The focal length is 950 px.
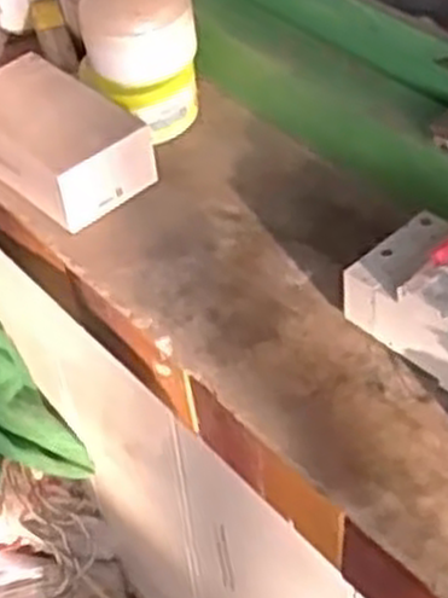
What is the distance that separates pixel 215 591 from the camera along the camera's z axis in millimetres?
1333

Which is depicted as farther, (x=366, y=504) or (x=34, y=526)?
(x=34, y=526)

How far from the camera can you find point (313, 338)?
25.75 inches

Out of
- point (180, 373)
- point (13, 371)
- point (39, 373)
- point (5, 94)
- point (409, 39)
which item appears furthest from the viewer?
point (39, 373)

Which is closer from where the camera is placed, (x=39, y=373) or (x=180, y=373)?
(x=180, y=373)

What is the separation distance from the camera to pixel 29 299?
4.342ft

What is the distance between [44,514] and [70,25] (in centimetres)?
71.5

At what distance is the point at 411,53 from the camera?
2.356 feet

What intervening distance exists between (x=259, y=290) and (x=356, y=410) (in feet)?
0.42

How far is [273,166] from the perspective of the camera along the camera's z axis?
77.8cm

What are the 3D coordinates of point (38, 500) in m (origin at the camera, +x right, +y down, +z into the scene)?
(-0.261, 0.283, 1.312)

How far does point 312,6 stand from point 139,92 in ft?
0.51

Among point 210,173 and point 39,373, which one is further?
point 39,373

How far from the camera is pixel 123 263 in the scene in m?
0.72

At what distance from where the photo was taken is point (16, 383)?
1.19m

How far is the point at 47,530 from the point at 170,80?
764 mm

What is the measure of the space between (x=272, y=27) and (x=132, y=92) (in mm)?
132

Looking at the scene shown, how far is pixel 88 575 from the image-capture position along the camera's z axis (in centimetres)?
135.9

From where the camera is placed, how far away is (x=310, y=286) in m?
0.68

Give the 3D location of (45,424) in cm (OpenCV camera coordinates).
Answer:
(-23.0, 16.1, 120.7)

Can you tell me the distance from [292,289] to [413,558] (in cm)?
22.8

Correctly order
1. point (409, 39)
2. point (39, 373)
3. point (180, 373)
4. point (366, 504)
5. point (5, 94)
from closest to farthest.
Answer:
1. point (366, 504)
2. point (180, 373)
3. point (409, 39)
4. point (5, 94)
5. point (39, 373)

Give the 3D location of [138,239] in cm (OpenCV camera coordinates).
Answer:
(-6.7, -4.6, 74.5)
